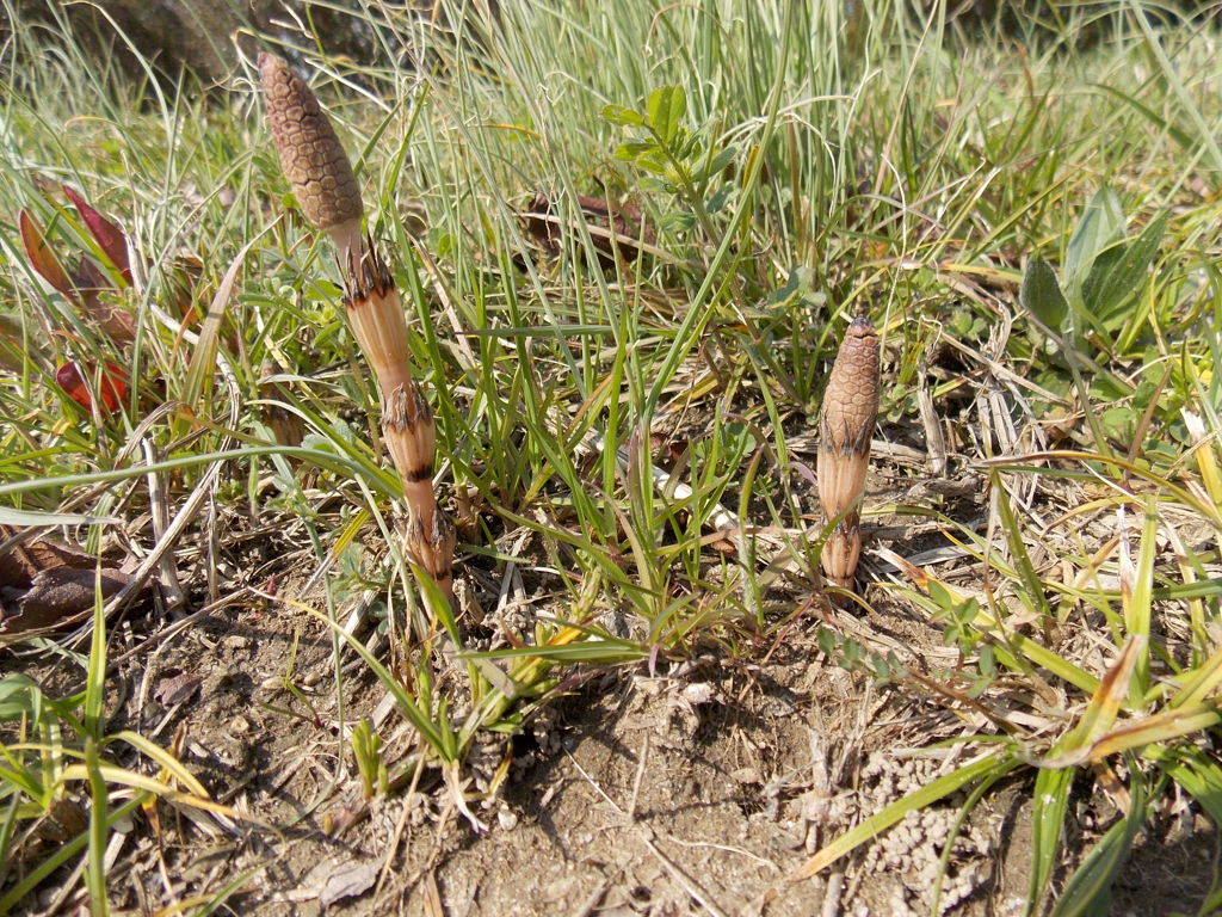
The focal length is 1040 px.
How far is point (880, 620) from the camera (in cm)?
23.5
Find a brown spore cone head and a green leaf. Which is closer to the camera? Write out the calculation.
Brown spore cone head: pixel (308, 147), depth ~ 17.2 cm
Green leaf: pixel (907, 806), depth ~ 19.6 cm
Compare the depths: 17.2 < 19.6
Closer to the camera: brown spore cone head
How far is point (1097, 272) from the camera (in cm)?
28.2
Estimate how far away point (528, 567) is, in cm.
25.1
